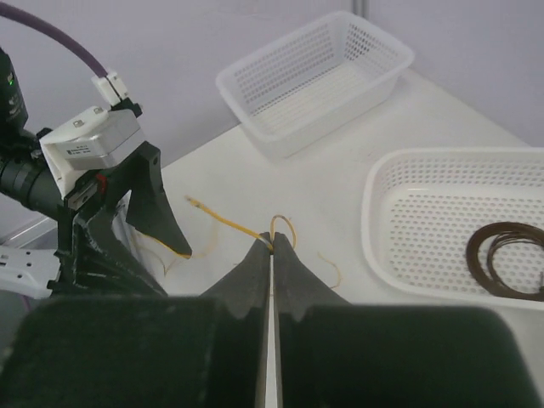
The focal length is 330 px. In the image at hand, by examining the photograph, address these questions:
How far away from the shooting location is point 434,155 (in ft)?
1.749

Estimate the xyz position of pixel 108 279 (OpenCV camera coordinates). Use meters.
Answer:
(-0.145, 0.062, 0.291)

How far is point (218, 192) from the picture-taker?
0.691 m

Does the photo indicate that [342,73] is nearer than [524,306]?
No

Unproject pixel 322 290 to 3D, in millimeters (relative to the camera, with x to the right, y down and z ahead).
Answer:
(13, 21, 86)

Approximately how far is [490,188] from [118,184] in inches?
22.21

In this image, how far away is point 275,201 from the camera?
0.647m

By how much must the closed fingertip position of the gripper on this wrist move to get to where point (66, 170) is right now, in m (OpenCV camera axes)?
(-0.146, -0.045, 0.085)

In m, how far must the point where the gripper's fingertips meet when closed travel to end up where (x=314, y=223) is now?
0.460

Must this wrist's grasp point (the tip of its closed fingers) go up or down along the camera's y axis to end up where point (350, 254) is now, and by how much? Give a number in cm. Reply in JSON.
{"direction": "down", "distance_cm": 6.0}

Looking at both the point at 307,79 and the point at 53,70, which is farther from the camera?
the point at 307,79

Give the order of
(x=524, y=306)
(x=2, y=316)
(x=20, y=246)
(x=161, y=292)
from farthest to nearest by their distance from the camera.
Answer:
(x=20, y=246) → (x=2, y=316) → (x=524, y=306) → (x=161, y=292)

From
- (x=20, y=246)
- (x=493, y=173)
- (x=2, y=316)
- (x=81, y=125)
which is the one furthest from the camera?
(x=20, y=246)

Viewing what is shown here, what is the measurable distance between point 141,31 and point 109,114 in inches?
19.12

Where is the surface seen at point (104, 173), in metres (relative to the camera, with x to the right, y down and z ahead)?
(-0.136, -0.028, 0.267)

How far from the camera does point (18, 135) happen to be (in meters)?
0.255

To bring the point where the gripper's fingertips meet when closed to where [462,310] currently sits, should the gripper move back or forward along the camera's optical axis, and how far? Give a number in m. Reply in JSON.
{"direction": "back", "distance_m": 0.116}

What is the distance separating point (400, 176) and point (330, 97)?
0.293 meters

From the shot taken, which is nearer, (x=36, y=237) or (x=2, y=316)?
(x=2, y=316)

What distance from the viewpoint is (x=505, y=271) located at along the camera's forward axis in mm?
484

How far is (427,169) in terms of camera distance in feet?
1.823

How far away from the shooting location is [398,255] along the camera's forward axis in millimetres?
533

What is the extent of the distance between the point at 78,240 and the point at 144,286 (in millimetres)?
67

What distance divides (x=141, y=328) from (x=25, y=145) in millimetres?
297

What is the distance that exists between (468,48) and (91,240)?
2.228 feet

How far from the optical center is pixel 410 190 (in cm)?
58.4

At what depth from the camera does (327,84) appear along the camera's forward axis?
0.789 metres
